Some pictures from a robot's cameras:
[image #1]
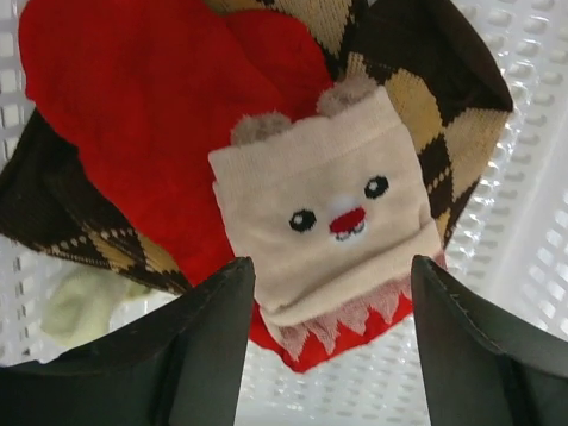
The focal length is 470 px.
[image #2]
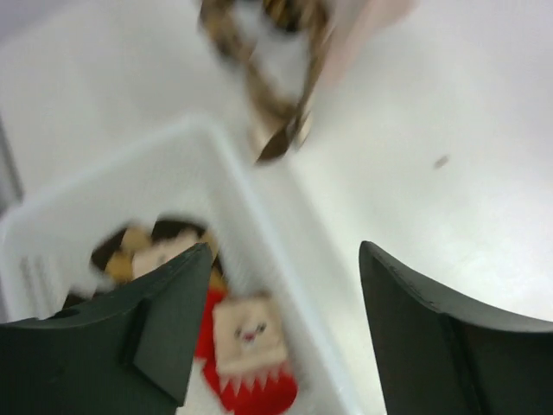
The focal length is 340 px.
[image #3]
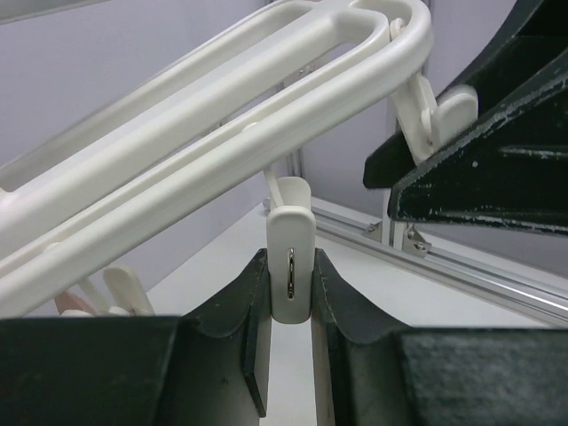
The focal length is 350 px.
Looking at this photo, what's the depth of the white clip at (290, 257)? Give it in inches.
approx. 4.3 inches
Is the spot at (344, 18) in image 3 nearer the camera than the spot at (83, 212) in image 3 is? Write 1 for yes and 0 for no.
0
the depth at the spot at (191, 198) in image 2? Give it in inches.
approx. 16.7 inches
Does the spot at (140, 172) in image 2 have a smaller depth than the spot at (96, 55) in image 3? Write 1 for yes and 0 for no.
1
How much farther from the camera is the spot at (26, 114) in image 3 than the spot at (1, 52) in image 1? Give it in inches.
11.1 inches
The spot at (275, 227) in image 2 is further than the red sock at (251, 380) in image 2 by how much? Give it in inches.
approx. 2.8 inches
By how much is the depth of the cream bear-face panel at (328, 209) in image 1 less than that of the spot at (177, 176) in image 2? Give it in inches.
8.9 inches
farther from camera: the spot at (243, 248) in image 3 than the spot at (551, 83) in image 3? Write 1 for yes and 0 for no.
1
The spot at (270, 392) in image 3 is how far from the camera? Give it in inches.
approx. 18.7 inches
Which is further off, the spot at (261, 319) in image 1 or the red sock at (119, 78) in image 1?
the spot at (261, 319) in image 1
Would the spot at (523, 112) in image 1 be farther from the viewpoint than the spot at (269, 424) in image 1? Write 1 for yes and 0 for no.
0
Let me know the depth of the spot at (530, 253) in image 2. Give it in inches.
approx. 14.6 inches
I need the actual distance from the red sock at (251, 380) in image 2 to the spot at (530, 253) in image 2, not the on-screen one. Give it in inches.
approx. 13.1 inches
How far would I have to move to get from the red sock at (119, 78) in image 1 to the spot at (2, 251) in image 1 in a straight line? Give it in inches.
approx. 2.7 inches
